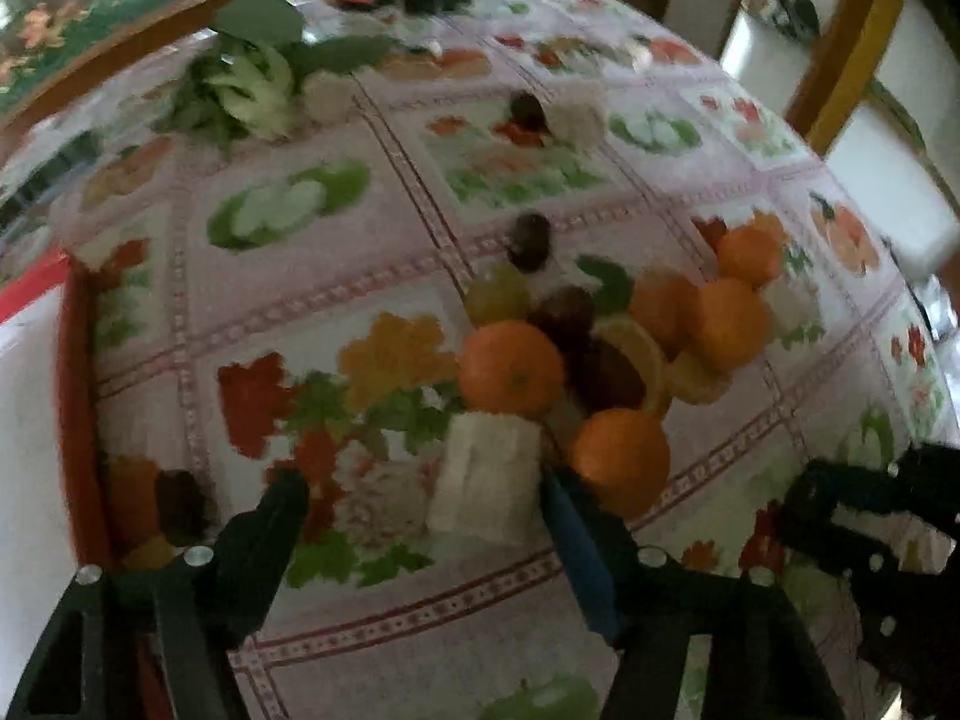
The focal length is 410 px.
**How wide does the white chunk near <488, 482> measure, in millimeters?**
27

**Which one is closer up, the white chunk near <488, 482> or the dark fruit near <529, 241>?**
white chunk

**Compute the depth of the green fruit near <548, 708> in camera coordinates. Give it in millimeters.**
96

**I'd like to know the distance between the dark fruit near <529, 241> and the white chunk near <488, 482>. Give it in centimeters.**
9.5

